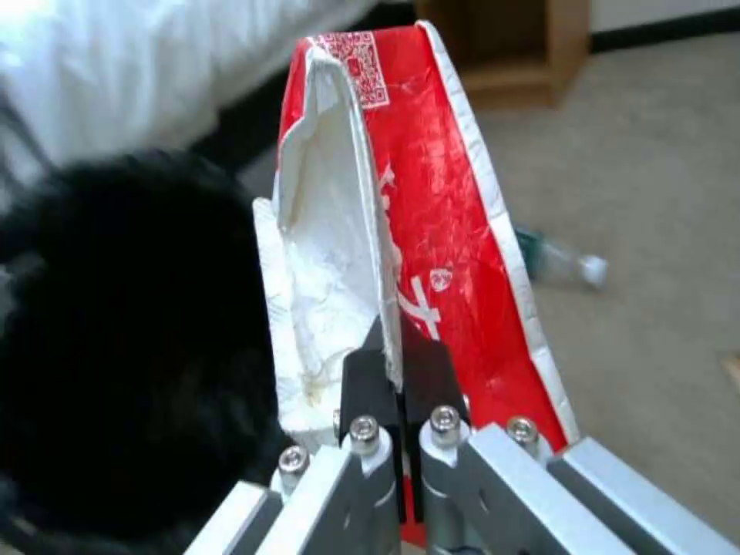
Measured from the camera, pixel 402,206 is 13.9 cm away.
Comparing how far pixel 31,527 and pixel 391,199 are from the camera, the nearer is pixel 391,199.
Measured in 3D, the distance from pixel 31,527 to pixel 724,296 is 75.7 cm.
The distance from the camera to pixel 724,296 is 49.3 cm.
Looking at pixel 602,110 and pixel 660,126, the one further back is pixel 602,110.
Pixel 650,173 and pixel 402,206 are 78.0 cm apart.
